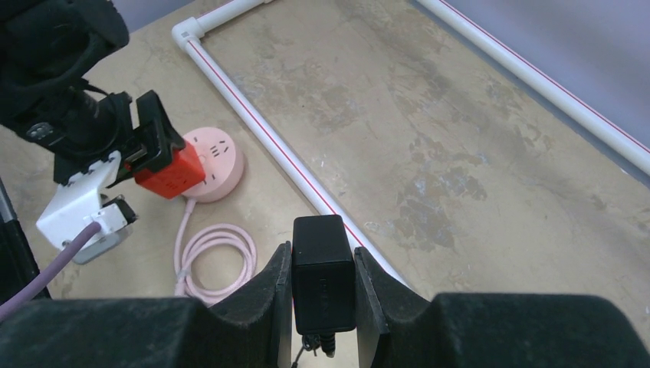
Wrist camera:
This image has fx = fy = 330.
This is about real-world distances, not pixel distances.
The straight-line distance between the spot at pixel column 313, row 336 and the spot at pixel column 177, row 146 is 30 cm.
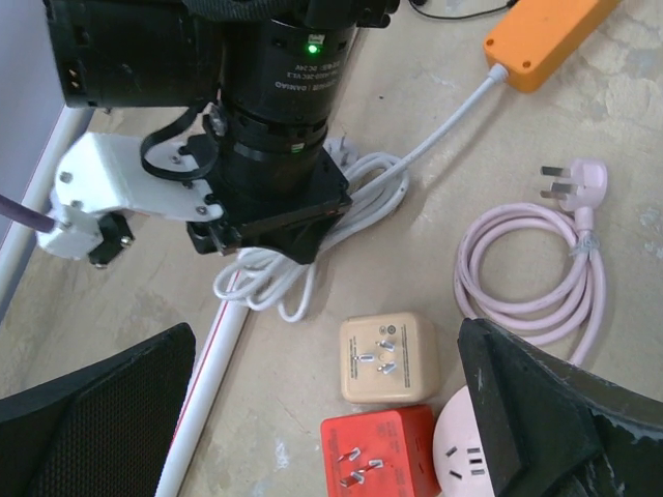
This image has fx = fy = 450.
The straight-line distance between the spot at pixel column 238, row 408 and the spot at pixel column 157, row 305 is 15 cm.
